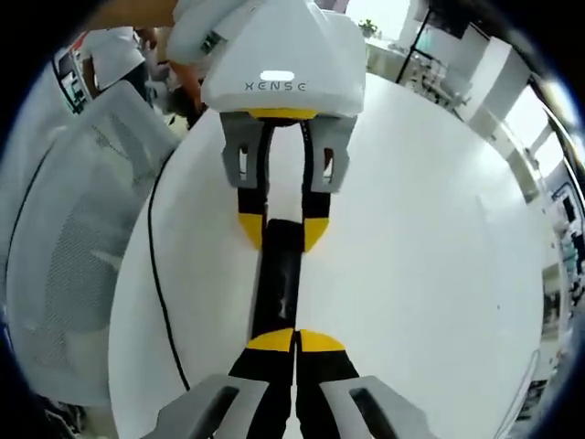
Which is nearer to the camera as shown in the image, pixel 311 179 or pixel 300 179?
pixel 311 179

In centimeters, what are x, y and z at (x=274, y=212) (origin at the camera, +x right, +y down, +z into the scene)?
(-2.1, -2.4, 21.0)

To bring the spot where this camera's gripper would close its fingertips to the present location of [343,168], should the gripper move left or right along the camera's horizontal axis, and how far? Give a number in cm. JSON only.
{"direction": "right", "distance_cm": 2.4}

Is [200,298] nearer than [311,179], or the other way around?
[311,179]

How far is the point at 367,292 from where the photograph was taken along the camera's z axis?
185 mm

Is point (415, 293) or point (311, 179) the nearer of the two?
point (311, 179)

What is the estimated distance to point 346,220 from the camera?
8.41 inches

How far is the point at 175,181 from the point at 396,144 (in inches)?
14.07

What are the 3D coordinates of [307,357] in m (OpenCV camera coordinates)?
(0.006, 0.051, 0.069)

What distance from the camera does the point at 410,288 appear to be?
0.189 meters

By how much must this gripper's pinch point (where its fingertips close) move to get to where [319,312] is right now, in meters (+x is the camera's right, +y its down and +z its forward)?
(0.013, 0.019, 0.047)

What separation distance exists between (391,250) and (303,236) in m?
0.111

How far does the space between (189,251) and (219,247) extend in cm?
3.5

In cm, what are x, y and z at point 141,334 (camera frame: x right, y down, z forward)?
(-16.9, 11.0, 14.2)

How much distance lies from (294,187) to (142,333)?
249 mm

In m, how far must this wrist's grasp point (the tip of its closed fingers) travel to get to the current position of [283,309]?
0.040

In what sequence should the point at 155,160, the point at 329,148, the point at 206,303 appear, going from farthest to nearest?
the point at 155,160
the point at 206,303
the point at 329,148

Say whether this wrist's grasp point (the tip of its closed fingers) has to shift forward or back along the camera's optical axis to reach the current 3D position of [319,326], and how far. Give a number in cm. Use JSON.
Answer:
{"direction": "forward", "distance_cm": 4.2}

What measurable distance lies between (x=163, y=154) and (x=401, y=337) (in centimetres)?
40.2

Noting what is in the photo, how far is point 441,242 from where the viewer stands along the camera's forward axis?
0.216 metres

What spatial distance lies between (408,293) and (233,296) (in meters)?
0.190

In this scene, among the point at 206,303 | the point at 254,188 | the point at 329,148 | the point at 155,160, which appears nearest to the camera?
the point at 329,148

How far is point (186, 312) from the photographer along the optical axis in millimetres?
161

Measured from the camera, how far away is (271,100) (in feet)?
0.157

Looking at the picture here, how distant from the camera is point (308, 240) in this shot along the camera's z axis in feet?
0.565

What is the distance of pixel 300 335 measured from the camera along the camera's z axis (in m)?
0.093

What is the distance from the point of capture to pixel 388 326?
0.172m
